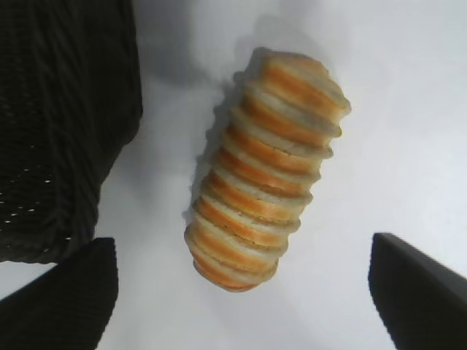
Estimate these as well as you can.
Measure longest side of the bread located at 250,204. Use a full sentence. The actual length of the bread located at 250,204 is close to 155 mm.
How wide does the hand have to open to take the bread located at 250,204? Use a full sentence. Edge to edge, the bread located at 250,204 spans 63 mm.
How far is the basket located at 70,85 from the bread located at 250,204? Use a full sentence. The basket located at 70,85 and the bread located at 250,204 sit about 118 mm from each other.
